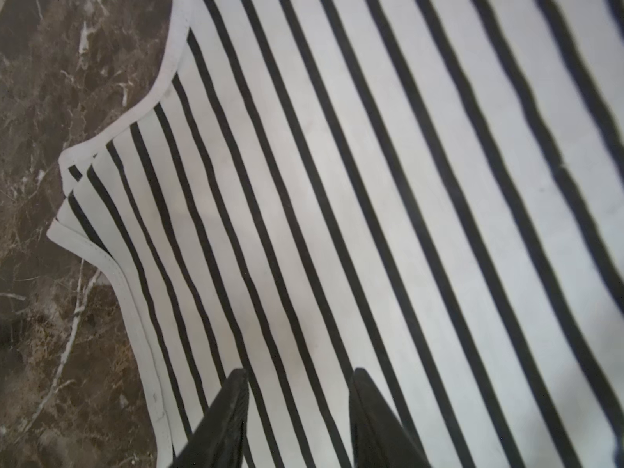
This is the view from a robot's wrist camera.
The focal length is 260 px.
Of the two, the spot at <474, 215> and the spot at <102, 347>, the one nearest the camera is the spot at <474, 215>.
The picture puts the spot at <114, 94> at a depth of 16.5 centimetres.
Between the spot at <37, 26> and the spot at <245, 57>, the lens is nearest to the spot at <245, 57>.
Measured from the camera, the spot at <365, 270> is 12.9 centimetres away.
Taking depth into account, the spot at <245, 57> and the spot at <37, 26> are 17.8 centimetres apart.
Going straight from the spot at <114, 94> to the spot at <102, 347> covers 15.9 centimetres.
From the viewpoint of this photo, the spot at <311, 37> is 13.3 centimetres away.
